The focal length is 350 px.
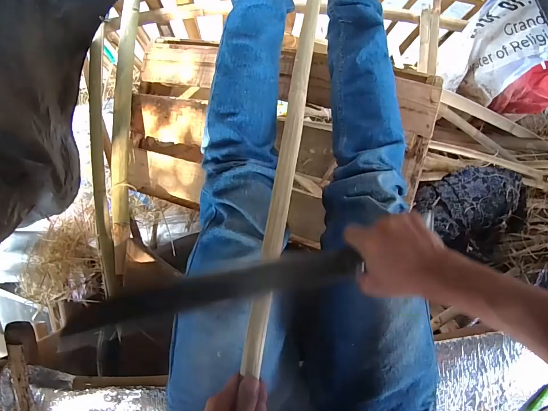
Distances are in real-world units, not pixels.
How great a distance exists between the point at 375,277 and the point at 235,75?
12.53 inches

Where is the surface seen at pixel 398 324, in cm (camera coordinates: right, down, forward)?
(14.2, 13.6, 37.0)

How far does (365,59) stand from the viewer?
0.487 meters

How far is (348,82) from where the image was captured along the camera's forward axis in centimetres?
50.1

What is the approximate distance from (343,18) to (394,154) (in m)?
0.247

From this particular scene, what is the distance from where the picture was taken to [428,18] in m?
0.717

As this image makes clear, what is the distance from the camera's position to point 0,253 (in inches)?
34.34

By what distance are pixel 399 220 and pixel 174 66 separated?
0.549 m

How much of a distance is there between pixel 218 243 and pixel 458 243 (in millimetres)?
611

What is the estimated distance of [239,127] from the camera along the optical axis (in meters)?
0.445

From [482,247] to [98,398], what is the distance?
92.7cm

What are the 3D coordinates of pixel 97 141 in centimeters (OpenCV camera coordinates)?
(-35.5, -13.2, 63.9)

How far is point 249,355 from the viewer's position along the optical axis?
309mm

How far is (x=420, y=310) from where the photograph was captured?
0.393m

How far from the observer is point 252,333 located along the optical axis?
1.041ft

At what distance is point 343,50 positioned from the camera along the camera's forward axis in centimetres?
51.5

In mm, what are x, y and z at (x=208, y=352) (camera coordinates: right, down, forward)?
(-70, 156, 349)
